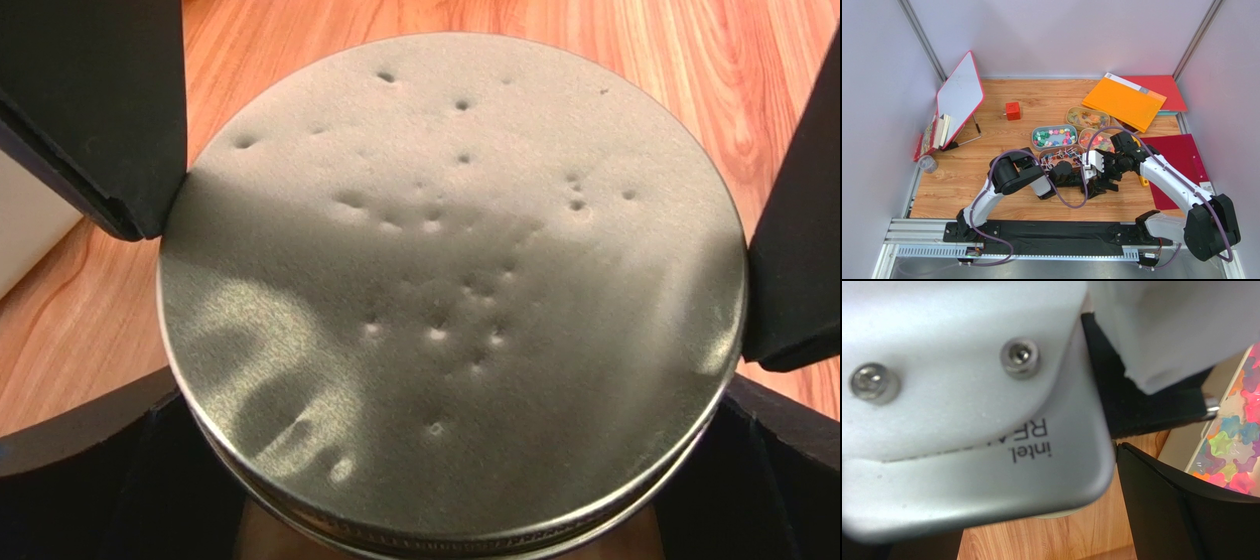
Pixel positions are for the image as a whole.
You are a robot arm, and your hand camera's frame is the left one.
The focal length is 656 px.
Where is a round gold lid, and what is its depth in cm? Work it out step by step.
Pixel: (451, 171)
Opposite edges: (156, 290), (744, 310)
Apparent size = √((744 - 156)² + (310 - 290)²) = 588 px
Actual size ≈ 7.4 cm
Depth = focal length · actual size / apparent size = 656 · 7.4 / 588 = 8.3 cm
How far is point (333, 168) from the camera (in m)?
0.092
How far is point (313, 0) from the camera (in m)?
0.223
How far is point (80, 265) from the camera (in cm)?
16.8
